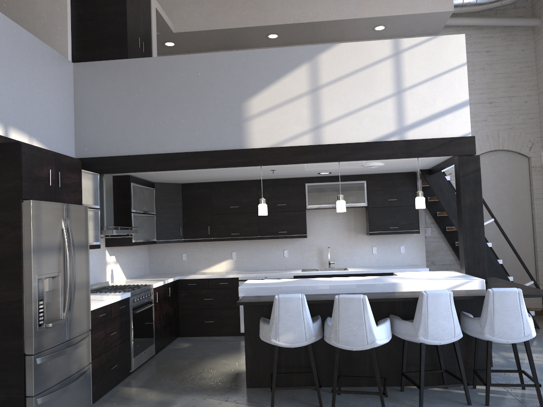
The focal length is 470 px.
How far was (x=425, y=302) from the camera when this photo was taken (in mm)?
3825

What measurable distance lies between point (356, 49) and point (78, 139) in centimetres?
325

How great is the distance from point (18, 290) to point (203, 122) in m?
2.66

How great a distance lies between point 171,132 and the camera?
5.24 meters

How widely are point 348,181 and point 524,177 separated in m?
2.96

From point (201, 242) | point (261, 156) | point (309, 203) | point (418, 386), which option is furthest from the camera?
point (201, 242)

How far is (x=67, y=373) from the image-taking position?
3.68m

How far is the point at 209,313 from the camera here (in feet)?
22.2

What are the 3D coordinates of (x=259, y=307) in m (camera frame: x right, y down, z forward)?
(-0.12, 0.92, 4.49)

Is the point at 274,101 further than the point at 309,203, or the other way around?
the point at 309,203

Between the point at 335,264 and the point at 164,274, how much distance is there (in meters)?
2.67

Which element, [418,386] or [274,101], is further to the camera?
[274,101]

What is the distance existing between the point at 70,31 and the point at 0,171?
278 centimetres

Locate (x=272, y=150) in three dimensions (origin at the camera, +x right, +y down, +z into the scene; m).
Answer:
(0.01, -0.66, 5.10)

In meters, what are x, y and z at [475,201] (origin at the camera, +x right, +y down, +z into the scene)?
(2.13, -0.10, 4.91)

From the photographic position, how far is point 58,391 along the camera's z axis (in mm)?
3477

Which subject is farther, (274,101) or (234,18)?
(234,18)

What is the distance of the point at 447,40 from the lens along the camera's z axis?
197 inches

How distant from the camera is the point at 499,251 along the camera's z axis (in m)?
7.55

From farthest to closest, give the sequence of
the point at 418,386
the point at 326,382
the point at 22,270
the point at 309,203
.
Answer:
1. the point at 309,203
2. the point at 326,382
3. the point at 418,386
4. the point at 22,270

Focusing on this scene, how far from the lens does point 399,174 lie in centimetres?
696

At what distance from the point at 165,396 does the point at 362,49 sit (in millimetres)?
4047

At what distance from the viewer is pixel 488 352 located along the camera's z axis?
3.83m
